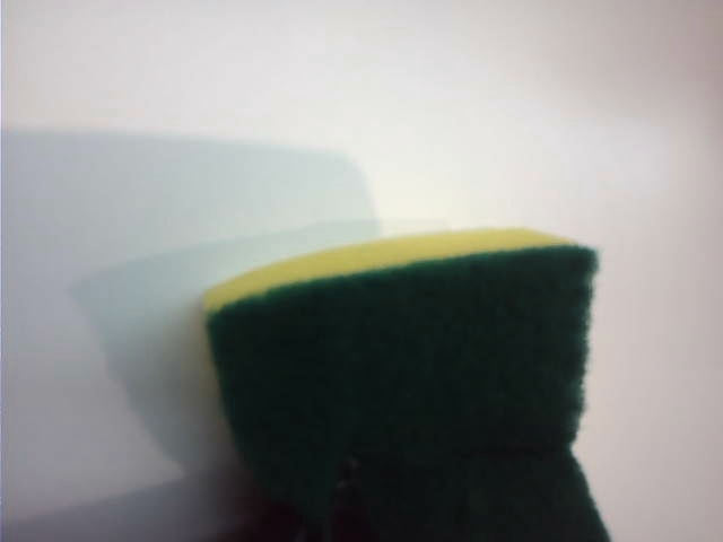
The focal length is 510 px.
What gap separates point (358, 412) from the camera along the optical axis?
0.08 meters

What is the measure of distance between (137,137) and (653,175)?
144 millimetres

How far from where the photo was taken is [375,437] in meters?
0.08

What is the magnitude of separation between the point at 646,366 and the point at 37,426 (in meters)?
0.15

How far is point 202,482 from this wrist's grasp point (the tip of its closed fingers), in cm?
2.2

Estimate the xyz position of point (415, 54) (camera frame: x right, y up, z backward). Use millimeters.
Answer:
(10, 50, -119)

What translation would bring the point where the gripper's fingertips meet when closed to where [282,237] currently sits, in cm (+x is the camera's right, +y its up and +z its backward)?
(-0.9, 4.5, -0.8)

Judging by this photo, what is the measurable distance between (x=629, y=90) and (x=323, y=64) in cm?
9.9

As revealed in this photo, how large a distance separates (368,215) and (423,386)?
4.4 cm

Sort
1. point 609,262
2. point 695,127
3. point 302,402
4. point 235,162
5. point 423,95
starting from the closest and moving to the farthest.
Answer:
point 302,402 → point 235,162 → point 423,95 → point 609,262 → point 695,127

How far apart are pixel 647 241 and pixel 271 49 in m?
0.12

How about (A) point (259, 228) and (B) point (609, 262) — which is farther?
(B) point (609, 262)

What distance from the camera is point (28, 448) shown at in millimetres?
83

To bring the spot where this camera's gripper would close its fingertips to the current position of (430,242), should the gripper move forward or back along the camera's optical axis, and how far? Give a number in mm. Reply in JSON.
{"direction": "forward", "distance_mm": 20}

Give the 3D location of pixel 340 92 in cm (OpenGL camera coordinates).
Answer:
(-0.7, 3.9, -11.0)

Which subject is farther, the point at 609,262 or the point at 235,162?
the point at 609,262

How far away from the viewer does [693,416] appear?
0.538 feet

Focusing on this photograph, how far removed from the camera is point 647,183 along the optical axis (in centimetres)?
15.6

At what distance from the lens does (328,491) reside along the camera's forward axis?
0.265 ft

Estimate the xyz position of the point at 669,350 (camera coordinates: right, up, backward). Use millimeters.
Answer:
(92, -24, -159)

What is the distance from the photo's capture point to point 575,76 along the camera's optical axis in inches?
5.63

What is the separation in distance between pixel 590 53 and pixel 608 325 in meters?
0.08

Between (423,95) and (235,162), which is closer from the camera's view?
(235,162)

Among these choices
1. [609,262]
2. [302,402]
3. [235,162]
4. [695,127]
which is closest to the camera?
[302,402]

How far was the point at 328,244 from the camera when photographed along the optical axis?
4.24 inches

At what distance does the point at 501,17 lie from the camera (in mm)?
131

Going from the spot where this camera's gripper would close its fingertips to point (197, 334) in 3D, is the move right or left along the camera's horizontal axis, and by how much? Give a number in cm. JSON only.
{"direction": "left", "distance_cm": 2.3}
